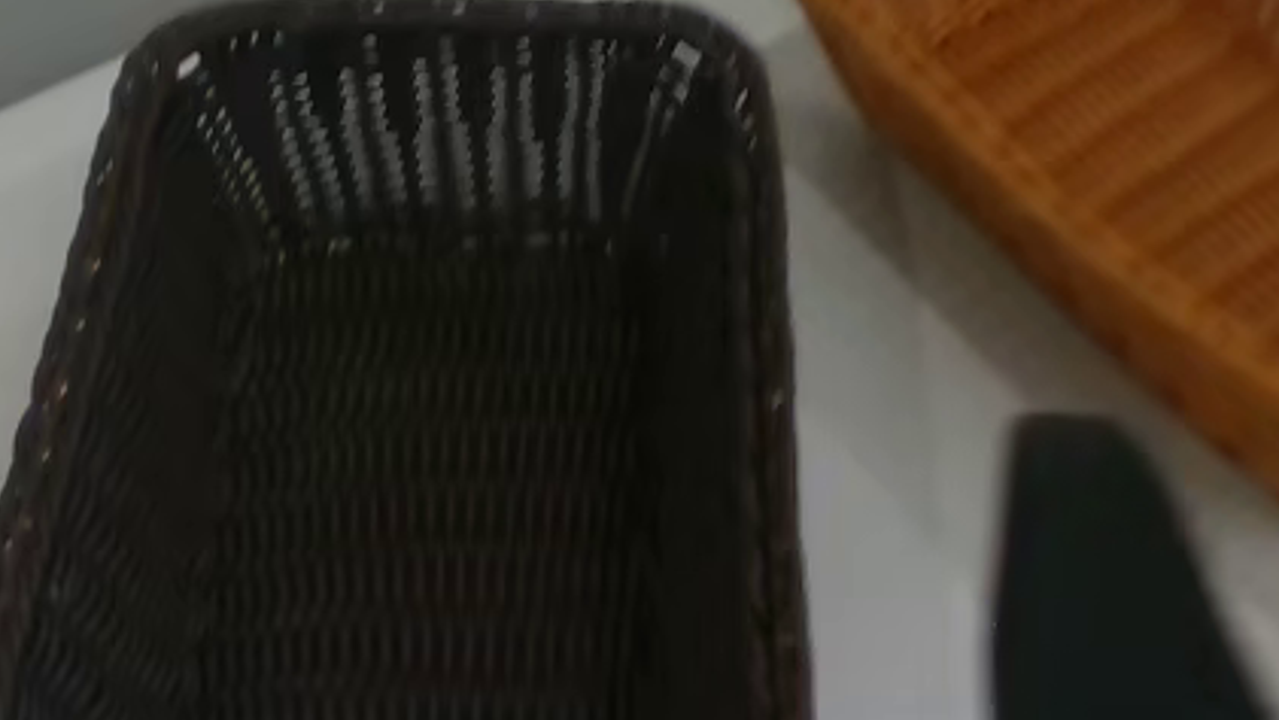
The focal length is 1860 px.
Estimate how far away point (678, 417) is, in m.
0.56
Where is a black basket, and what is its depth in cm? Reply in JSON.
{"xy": [396, 521], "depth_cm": 57.1}
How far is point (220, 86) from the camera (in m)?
0.60
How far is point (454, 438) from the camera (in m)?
0.59
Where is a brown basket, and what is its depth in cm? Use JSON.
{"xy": [1247, 83], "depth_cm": 68.5}
